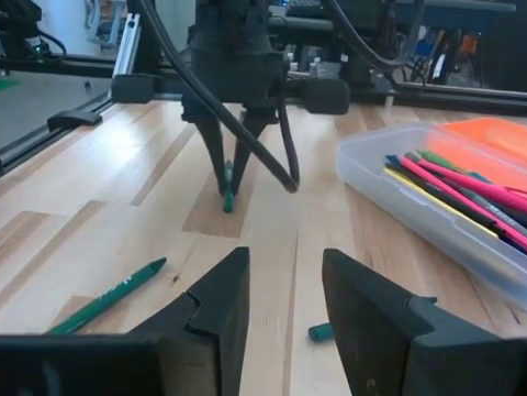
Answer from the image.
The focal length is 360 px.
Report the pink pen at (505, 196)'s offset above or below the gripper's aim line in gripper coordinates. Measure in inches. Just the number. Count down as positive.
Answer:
+1.6
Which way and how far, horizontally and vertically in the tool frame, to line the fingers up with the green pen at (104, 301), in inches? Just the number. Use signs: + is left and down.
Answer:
(+3.8, +2.8)
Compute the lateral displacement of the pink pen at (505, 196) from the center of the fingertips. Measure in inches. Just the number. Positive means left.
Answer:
-7.6
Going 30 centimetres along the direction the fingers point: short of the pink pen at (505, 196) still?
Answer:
No
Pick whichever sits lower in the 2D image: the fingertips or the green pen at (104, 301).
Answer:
The green pen at (104, 301)
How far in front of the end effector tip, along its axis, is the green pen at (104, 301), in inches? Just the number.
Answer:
3.1
